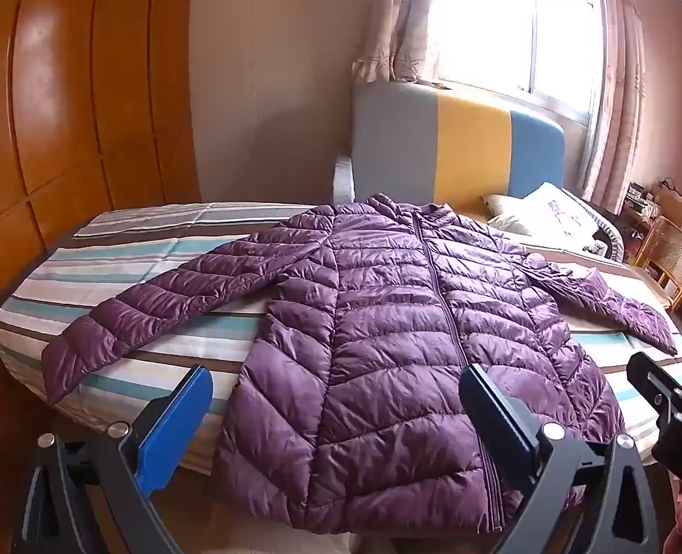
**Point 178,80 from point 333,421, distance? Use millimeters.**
Around 1777 millimetres

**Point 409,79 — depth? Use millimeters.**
Around 1182 millimetres

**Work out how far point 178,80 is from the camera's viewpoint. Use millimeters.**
Around 1202 millimetres

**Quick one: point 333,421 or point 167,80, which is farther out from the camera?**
Point 167,80

